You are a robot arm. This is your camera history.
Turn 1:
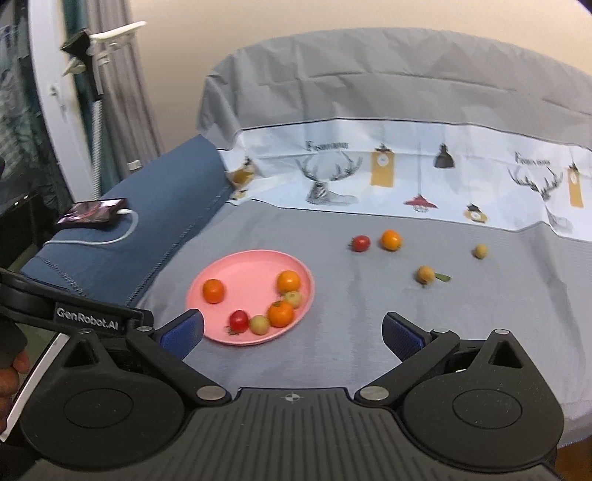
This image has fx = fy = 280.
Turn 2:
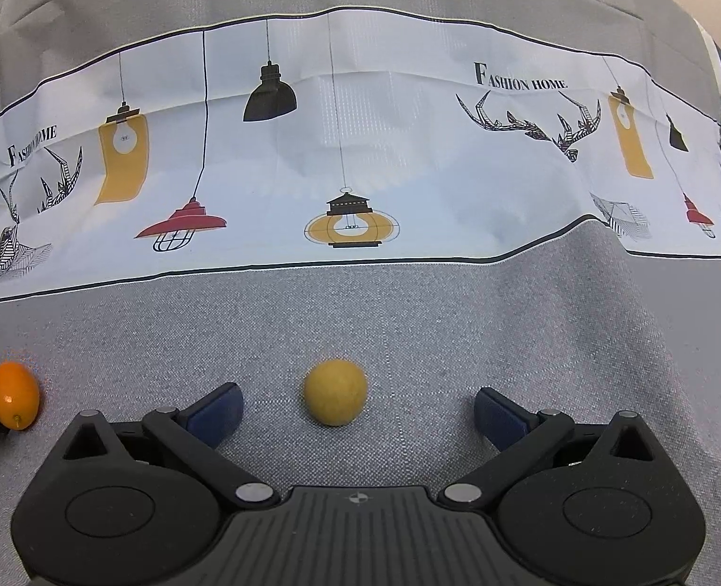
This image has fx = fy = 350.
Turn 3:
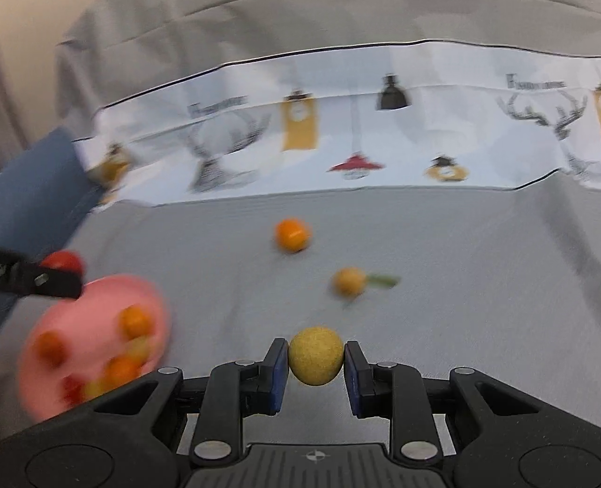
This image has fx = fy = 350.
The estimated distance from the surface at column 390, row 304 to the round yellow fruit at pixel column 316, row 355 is 0.205 m.
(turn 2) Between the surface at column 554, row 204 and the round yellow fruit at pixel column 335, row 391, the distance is 0.209 m.
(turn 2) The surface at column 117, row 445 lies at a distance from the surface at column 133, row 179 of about 0.336 m.
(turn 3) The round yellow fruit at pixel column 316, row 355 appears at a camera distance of 0.129 m.
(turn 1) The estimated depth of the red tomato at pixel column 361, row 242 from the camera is 0.495 m.
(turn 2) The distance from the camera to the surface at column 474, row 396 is 0.145 m.
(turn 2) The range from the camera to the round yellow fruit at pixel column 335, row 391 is 0.132 m.
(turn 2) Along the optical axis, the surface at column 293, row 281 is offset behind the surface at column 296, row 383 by 0.053 m.
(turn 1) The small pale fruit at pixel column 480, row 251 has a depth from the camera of 0.431 m.
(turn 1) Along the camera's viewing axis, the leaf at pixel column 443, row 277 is 0.415 m out.
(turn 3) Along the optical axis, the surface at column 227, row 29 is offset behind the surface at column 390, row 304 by 0.230 m.
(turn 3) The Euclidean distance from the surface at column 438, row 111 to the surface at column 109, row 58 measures 0.643 m.
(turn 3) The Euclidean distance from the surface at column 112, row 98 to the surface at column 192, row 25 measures 0.217 m.
